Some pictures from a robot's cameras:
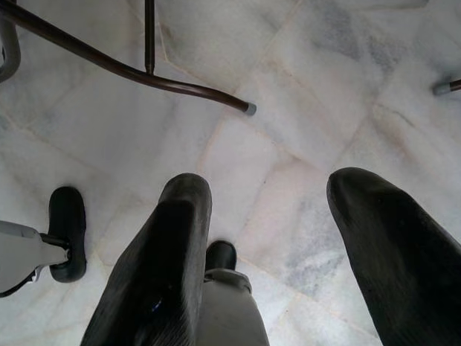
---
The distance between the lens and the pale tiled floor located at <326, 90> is 666 millimeters.
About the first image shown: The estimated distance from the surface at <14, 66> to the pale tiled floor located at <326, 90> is 592 millimeters.
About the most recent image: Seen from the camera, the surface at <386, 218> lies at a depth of 70 millimeters.
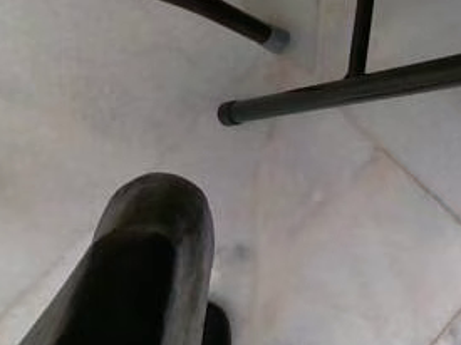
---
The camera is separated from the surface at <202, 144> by 676 millimeters.
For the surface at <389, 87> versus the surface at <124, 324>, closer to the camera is the surface at <124, 324>.
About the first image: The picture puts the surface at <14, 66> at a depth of 472 millimeters.
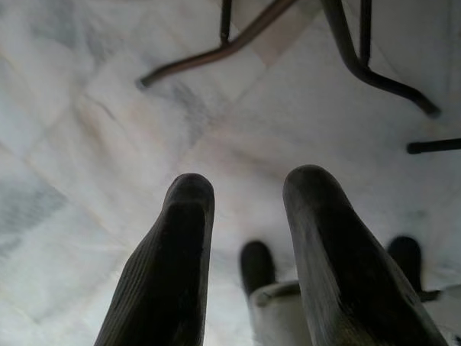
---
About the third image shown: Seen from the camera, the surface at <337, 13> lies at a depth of 374 millimeters.
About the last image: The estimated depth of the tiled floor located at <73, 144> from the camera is 687 millimeters.
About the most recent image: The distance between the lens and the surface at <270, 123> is 669 millimeters.
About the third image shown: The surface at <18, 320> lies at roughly 651 millimeters from the camera.
